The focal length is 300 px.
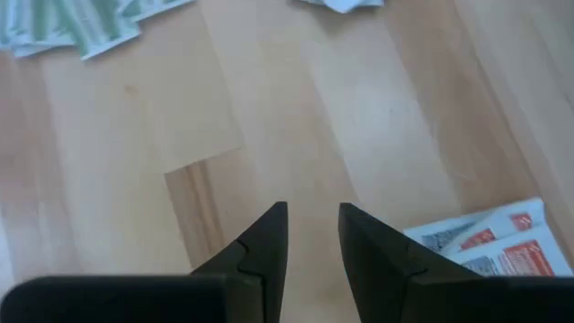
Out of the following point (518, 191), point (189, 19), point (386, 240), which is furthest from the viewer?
point (189, 19)

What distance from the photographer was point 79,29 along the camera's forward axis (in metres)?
0.15

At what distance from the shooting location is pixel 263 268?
6.2 centimetres

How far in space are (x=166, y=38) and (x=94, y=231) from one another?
107mm

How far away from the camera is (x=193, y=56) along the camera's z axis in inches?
6.15

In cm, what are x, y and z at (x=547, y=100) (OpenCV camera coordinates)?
(12.4, -2.9, 14.1)

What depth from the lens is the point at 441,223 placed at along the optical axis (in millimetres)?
136

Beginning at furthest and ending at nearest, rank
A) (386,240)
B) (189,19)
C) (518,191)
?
(189,19) → (518,191) → (386,240)

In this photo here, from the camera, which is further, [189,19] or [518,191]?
[189,19]

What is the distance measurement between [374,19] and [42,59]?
0.18 m

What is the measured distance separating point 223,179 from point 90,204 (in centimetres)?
7.0

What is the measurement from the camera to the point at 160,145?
0.15 meters

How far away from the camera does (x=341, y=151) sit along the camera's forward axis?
0.475ft

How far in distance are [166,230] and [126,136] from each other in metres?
0.05

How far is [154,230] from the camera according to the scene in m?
0.15

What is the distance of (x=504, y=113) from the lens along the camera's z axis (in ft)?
0.46

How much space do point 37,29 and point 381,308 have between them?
0.20 m

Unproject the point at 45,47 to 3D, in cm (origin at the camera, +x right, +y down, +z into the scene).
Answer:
(-12.8, -6.1, 15.6)

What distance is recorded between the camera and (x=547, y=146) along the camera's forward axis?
0.14m

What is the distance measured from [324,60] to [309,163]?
0.05 metres

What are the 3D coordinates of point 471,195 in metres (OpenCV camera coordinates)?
(0.085, 0.016, 0.138)

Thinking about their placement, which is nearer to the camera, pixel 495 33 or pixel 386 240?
pixel 386 240
